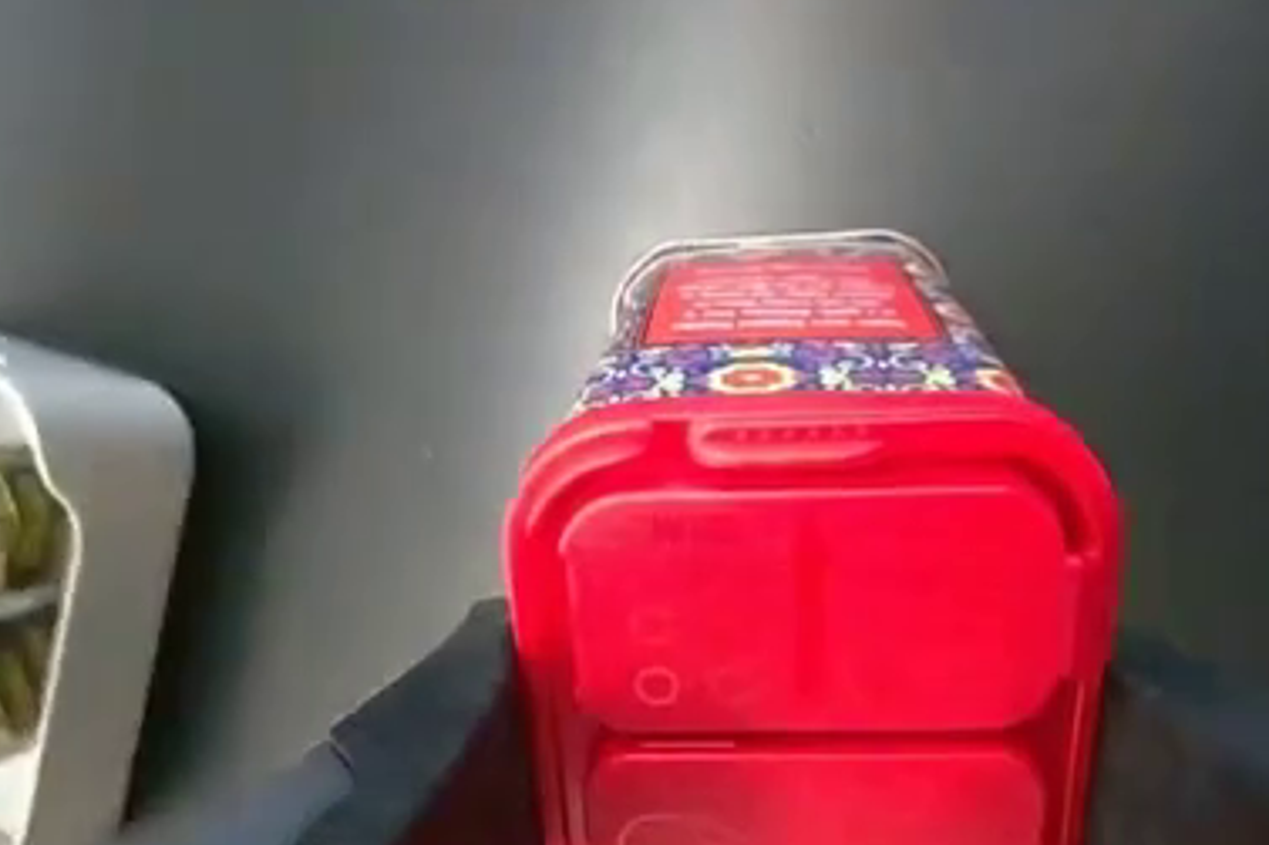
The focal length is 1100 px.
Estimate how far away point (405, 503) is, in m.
0.362
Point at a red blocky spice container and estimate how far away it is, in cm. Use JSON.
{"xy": [819, 520], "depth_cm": 8.3}
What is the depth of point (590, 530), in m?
0.084
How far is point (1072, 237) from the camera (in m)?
0.315
